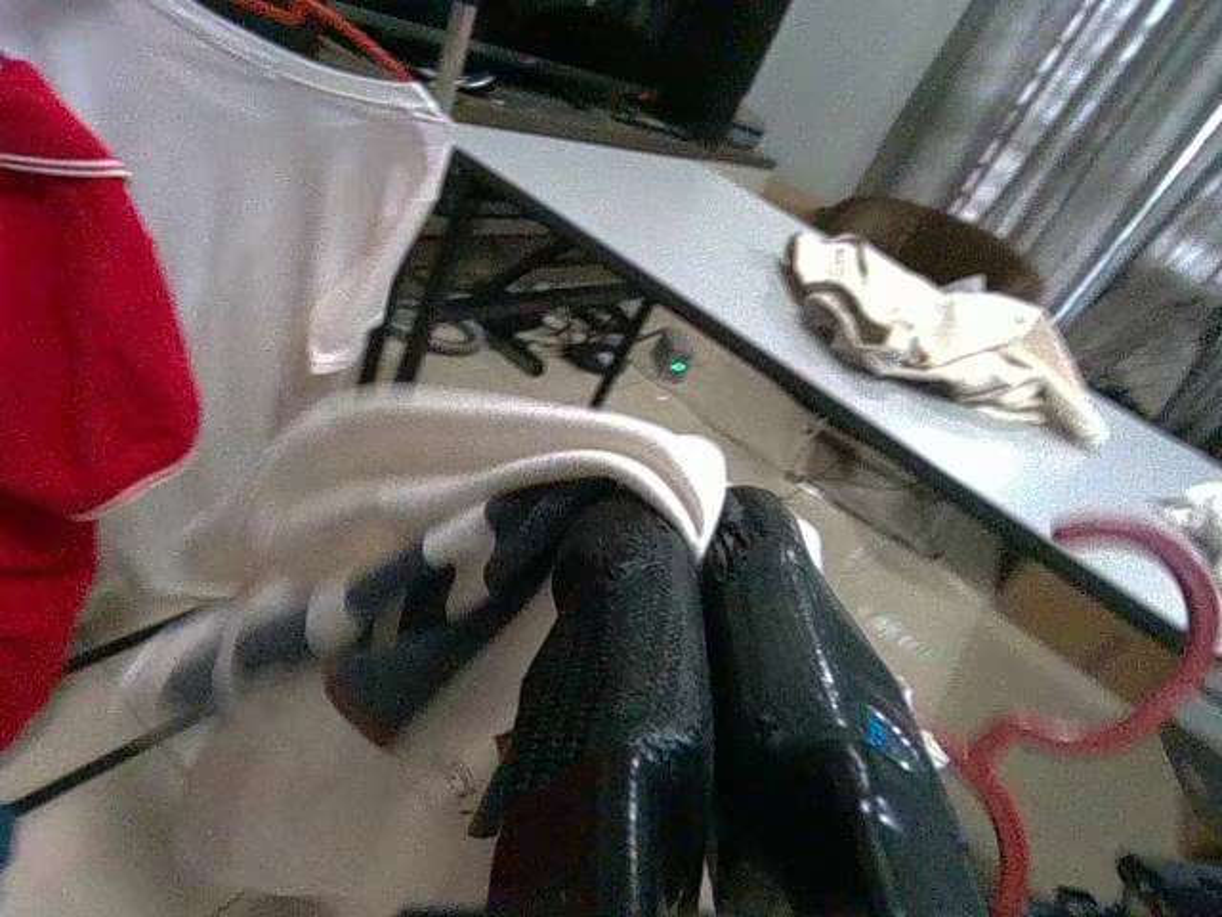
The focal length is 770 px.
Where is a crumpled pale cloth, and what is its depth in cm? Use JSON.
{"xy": [934, 325], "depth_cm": 80.7}
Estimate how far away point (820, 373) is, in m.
0.724
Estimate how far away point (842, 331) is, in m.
0.769
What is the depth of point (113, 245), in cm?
44.9
